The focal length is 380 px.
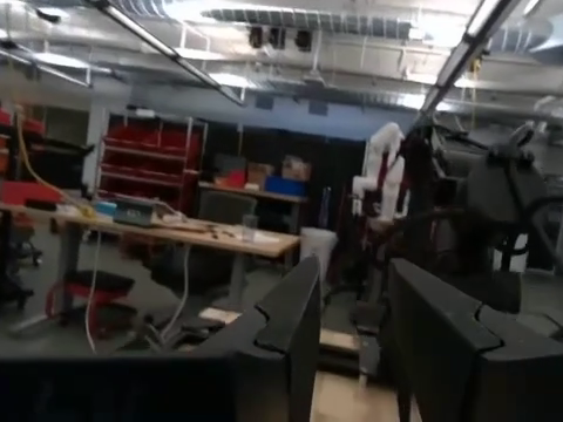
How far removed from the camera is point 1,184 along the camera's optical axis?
258.4 centimetres

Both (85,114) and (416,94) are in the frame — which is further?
(85,114)

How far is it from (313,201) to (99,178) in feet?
7.676

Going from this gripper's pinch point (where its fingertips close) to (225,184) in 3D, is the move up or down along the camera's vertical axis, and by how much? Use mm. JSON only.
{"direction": "up", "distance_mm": 328}

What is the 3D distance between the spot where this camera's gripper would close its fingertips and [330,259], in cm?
410.4

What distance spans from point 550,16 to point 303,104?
286.3cm

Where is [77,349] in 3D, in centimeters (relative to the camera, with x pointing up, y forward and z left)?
(-83.5, 239.2, 121.1)

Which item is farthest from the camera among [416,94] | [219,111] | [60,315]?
[219,111]

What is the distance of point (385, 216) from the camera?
2.302 m

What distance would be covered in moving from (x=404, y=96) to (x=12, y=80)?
512.1 cm

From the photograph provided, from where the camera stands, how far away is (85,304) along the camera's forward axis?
283.6 centimetres

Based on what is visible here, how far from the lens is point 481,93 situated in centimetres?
432.0

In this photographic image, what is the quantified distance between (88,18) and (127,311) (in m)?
3.333

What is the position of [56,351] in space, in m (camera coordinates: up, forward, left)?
(-0.824, 2.352, 1.308)

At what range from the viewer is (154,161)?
4.136 metres

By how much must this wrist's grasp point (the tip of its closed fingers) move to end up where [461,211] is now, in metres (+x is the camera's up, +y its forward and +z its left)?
(0.019, 0.175, -0.119)

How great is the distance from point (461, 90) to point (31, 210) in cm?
440.1

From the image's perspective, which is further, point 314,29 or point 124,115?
point 124,115

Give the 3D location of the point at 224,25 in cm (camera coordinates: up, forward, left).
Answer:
(201.6, 419.4, 60.4)

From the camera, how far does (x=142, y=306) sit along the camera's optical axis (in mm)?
2954

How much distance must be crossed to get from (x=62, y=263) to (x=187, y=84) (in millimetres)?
3229

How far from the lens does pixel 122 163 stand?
414.6 cm

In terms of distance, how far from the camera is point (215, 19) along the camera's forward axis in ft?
12.726

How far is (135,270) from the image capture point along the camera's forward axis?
3.721m

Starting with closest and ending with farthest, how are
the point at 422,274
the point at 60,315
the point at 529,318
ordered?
the point at 422,274, the point at 60,315, the point at 529,318

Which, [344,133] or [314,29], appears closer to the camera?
[314,29]

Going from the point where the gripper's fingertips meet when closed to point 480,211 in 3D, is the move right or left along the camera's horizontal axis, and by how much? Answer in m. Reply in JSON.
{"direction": "right", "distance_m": 0.126}
